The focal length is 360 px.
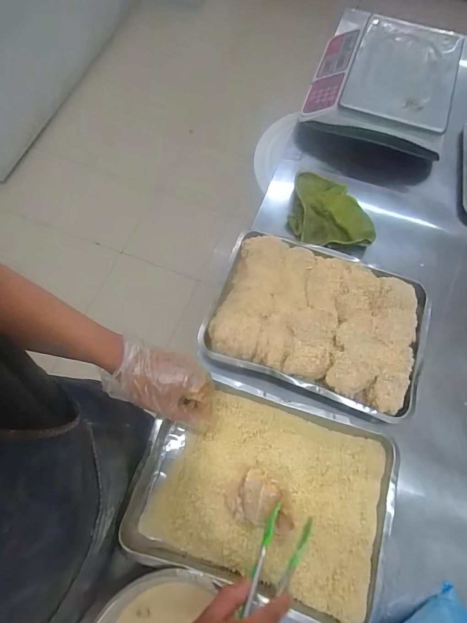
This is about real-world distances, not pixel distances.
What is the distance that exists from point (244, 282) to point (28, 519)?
471 mm

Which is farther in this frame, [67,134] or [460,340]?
[67,134]

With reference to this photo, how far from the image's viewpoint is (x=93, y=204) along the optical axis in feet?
5.820

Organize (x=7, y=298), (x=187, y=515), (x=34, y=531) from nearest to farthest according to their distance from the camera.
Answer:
(x=34, y=531), (x=7, y=298), (x=187, y=515)

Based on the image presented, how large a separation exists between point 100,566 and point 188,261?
4.394ft

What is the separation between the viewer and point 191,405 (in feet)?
1.730

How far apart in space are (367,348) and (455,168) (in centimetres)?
56.5

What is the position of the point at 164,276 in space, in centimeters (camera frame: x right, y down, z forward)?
(-32.2, -16.2, 167.8)

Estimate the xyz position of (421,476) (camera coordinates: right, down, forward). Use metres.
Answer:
(0.313, 0.274, 0.597)

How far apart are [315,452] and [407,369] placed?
0.690 ft

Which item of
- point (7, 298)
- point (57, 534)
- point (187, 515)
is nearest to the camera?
point (57, 534)

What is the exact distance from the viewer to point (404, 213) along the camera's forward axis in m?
0.844

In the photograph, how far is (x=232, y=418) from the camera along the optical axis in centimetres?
60.4

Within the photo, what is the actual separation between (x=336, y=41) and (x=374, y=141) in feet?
1.130

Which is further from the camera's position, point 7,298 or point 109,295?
point 109,295

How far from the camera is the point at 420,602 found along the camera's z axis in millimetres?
528

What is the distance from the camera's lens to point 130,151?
184.2cm

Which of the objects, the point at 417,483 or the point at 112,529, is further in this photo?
the point at 417,483

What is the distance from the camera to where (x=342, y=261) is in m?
0.690

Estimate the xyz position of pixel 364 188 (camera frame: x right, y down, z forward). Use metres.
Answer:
(0.312, -0.294, 0.857)

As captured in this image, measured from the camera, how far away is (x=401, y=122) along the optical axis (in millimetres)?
783

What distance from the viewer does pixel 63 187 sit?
1.783 m

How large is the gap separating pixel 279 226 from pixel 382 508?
0.561 m
